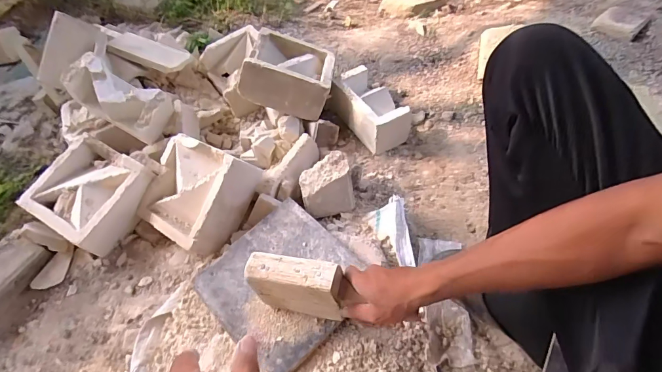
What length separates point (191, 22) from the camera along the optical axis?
128.5 centimetres

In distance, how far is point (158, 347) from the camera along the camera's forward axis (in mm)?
658

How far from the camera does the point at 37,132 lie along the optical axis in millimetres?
1090

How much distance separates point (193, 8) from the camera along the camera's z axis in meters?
1.31

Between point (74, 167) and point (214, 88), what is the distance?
41.7cm

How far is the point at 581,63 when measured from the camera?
0.41 m

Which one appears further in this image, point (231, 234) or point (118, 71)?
point (118, 71)

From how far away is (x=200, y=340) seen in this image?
630 mm

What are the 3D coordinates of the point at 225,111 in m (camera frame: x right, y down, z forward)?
(-0.290, -0.207, 1.048)

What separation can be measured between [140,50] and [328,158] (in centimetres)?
60.0

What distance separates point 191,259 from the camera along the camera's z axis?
0.78 m

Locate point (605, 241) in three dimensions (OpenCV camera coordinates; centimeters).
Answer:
(25.2, 5.1, 34.8)

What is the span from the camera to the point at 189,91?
1.05 meters

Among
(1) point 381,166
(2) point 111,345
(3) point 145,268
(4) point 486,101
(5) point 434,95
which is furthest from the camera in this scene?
(5) point 434,95

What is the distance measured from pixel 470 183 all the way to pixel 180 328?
0.64 m

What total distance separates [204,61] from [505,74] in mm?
888

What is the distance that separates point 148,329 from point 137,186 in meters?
0.29

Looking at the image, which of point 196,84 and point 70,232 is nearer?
point 70,232

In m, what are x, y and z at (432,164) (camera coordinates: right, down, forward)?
(0.234, -0.051, 0.880)

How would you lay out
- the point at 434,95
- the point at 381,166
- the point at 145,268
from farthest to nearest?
the point at 434,95, the point at 381,166, the point at 145,268

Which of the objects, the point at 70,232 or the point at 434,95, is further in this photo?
the point at 434,95

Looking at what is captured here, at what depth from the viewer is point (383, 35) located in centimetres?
118.8

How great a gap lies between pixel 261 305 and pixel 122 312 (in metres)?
0.30
